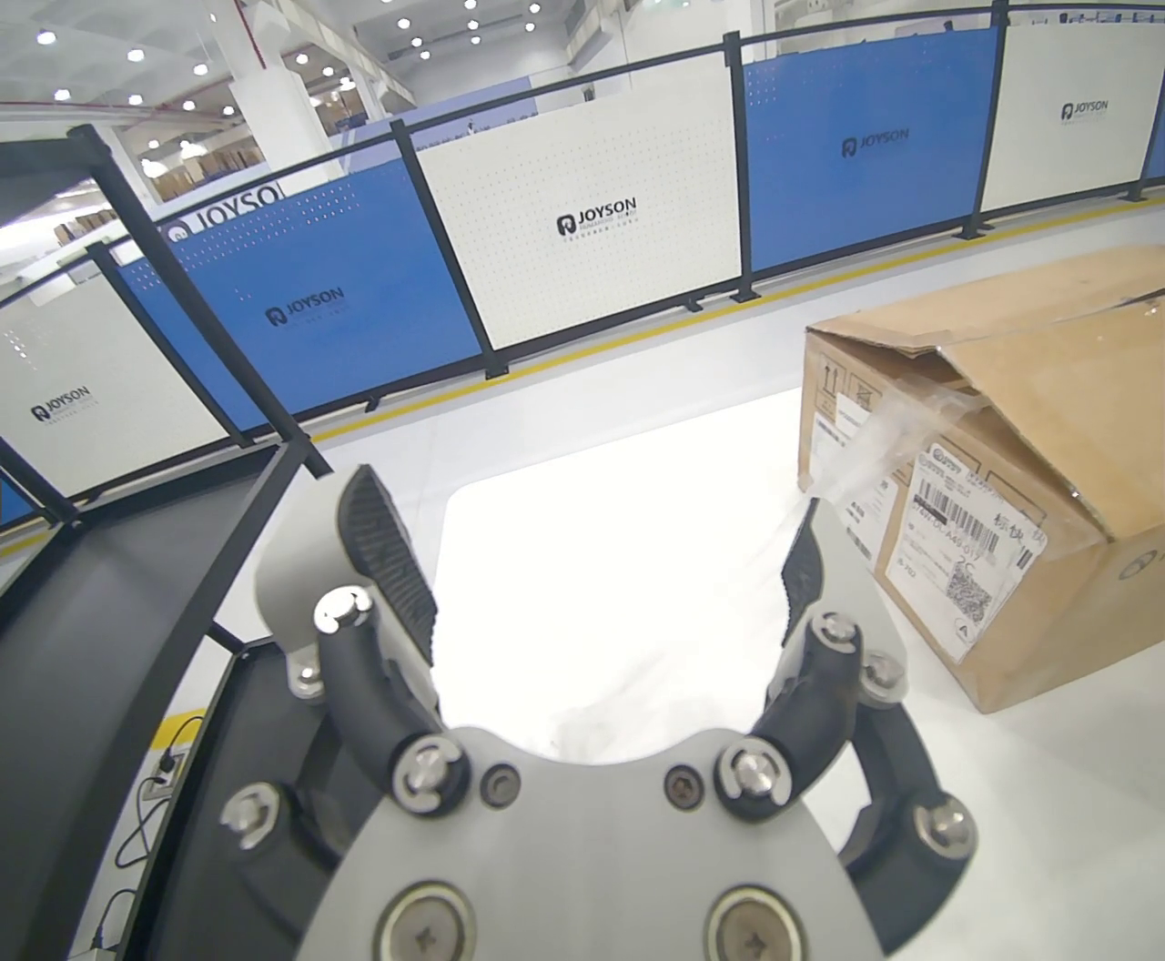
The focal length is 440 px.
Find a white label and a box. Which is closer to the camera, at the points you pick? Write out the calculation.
White label: at (965, 549), depth ≈ 22.8 cm
Box: at (1017, 539), depth ≈ 19.2 cm
Comparison: 19.2 < 22.8
Answer: box
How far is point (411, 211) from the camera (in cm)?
194.0
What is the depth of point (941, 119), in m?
2.072
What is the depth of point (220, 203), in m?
1.780
